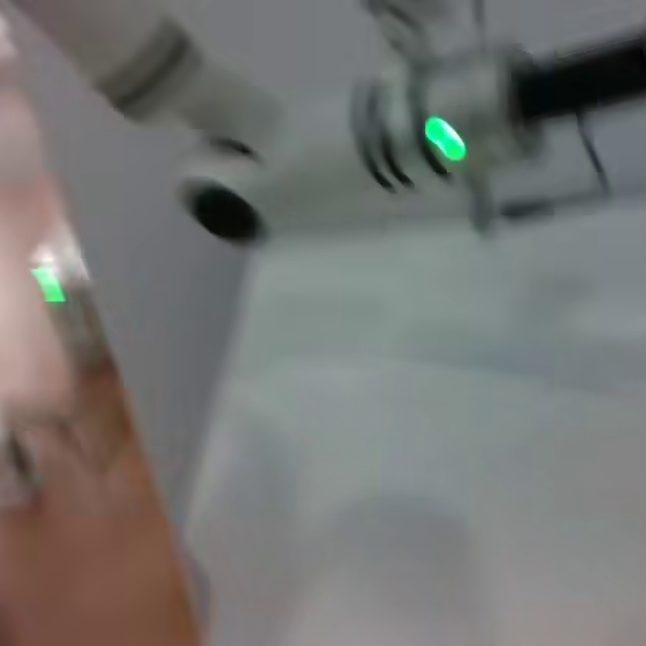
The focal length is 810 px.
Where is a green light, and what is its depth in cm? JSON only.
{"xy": [51, 288], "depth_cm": 211.6}
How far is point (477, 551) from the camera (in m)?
0.37
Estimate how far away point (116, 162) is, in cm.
69.3
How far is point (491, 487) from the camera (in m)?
0.40
